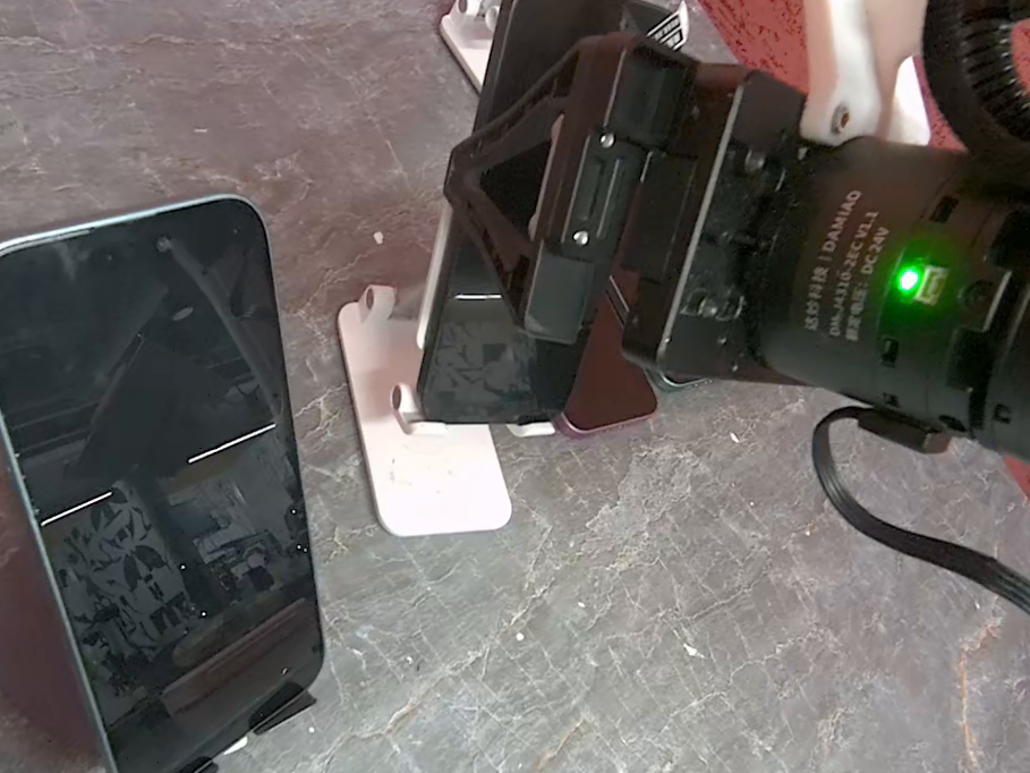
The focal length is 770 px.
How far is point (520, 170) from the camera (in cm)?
21.9
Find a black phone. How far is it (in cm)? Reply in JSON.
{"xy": [122, 313], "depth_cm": 16.7}
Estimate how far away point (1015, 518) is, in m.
0.549
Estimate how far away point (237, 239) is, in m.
0.183
